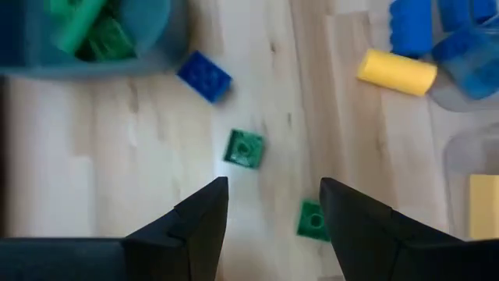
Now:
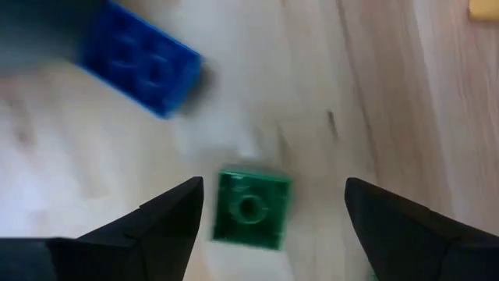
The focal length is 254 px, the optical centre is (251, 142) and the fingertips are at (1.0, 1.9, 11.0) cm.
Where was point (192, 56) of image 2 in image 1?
[228, 78]
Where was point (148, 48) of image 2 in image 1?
[208, 71]
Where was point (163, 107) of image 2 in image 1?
[211, 98]
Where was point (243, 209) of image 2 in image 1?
[239, 148]
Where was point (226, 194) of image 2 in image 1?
[232, 140]
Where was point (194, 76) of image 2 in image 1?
[227, 86]
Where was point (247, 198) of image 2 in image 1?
[243, 141]
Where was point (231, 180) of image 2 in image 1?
[237, 132]
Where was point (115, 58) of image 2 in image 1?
[193, 74]
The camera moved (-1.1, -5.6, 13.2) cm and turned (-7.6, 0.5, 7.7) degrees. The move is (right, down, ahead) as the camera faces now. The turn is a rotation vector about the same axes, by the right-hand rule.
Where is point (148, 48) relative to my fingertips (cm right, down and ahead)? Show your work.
Match in image 1: (208, 71)
Lens distortion: small
Corrected for the turn = (208, 71) rotated by (7.6, -0.5, -7.7) degrees = (192, 40)
Parallax in x = 192 - 148 = 44 px
Pixels from centre = 192 - 251 = -59 px
Depth = (focal length * move right - pixels from centre * move ahead) / parallax = (254 * (-1.1) - (-59) * 13.2) / 44 = (-279.4 - (-778.8)) / 44 = 499.4 / 44 = 11.3 cm
Right of the camera = (x - centre x) * depth / focal length = (148 - 251) * 11.3 / 254 = -4.6 cm
Down from the camera = (y - centre y) * depth / focal length = (48 - 142) * 11.3 / 254 = -4.2 cm
Offset = (right, down, depth) - fingertips = (-4.6, -4.2, 11.3) - (1.0, 1.9, 11.0) = (-5.6, -6.1, 0.3) cm
Between the fingers? no
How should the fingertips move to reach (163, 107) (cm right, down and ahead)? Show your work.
Match in image 1: (211, 98)
Lens distortion: small
Corrected for the turn = (211, 98) rotated by (7.6, -0.5, -7.7) degrees = (199, 68)
Parallax in y = 68 - 107 = -39 px
Pixels from centre = 68 - 142 = -74 px
Depth = (focal length * move down - pixels from centre * move ahead) / parallax = (254 * (-5.6) - (-74) * 13.2) / (-39) = (-1422.4 - (-976.8)) / (-39) = -445.6 / (-39) = 11.4 cm
Right of the camera = (x - centre x) * depth / focal length = (163 - 251) * 11.4 / 254 = -3.9 cm
Down from the camera = (y - centre y) * depth / focal length = (107 - 142) * 11.4 / 254 = -1.6 cm
Offset = (right, down, depth) - fingertips = (-3.9, -1.6, 11.4) - (1.0, 1.9, 11.0) = (-4.9, -3.5, 0.4) cm
Between the fingers? no
